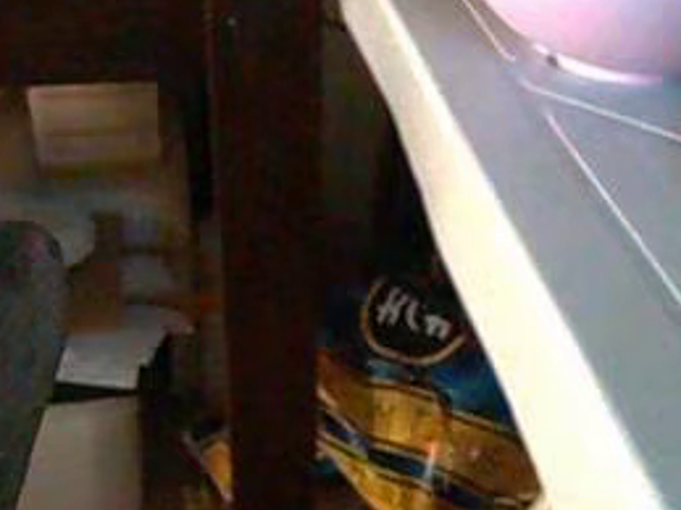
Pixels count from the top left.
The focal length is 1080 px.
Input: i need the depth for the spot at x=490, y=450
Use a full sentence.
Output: The camera is separated from the spot at x=490, y=450 by 908 mm.
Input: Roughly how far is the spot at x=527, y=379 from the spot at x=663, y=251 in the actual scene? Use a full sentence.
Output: The spot at x=527, y=379 and the spot at x=663, y=251 sit about 49 mm from each other.
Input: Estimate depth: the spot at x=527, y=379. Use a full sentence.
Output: The picture puts the spot at x=527, y=379 at a depth of 261 mm.
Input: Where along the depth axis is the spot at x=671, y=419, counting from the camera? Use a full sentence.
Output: The spot at x=671, y=419 appears at a camera distance of 217 mm.
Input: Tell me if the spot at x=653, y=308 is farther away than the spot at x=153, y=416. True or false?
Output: False
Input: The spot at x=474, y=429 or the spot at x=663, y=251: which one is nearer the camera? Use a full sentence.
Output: Between the spot at x=663, y=251 and the spot at x=474, y=429, the nearer to the camera turns out to be the spot at x=663, y=251.
